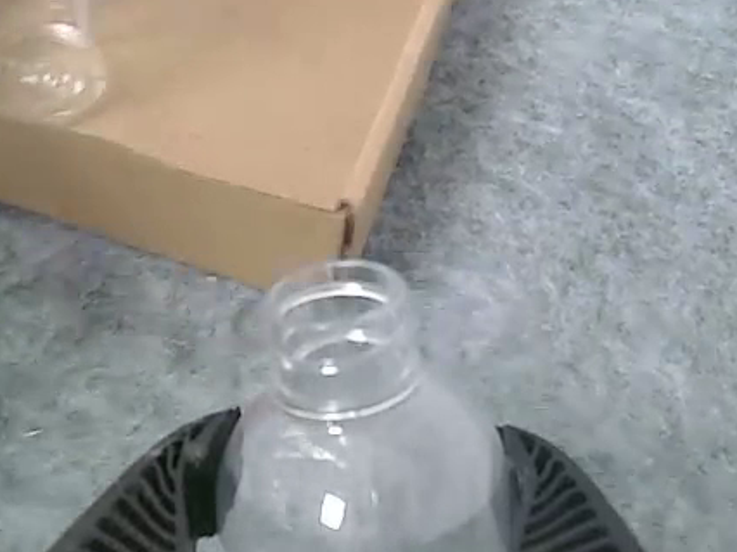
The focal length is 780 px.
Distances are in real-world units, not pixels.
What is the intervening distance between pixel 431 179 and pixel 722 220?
0.334 feet

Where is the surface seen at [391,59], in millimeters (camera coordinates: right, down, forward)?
(8, -78, 286)

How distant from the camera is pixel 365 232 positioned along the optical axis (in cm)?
23.2

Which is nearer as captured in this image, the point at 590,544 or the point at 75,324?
the point at 590,544

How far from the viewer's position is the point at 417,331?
9.29 inches

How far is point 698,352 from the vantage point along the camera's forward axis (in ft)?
0.802

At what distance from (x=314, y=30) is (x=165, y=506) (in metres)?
0.219

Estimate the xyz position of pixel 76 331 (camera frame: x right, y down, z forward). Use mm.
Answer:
(-83, 16, 222)

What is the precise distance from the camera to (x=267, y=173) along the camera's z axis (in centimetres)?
25.6

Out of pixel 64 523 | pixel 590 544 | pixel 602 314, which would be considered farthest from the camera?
pixel 602 314

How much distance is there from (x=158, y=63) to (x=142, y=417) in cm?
12.9

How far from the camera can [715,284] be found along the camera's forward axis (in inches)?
10.15

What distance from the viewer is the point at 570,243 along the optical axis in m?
0.259

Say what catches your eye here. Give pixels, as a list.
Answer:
- clear bottle (355,485)

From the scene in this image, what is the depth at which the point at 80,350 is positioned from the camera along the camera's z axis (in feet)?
0.721

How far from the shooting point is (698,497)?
221mm

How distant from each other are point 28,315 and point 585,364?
6.48 inches

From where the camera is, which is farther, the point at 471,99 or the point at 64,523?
the point at 471,99
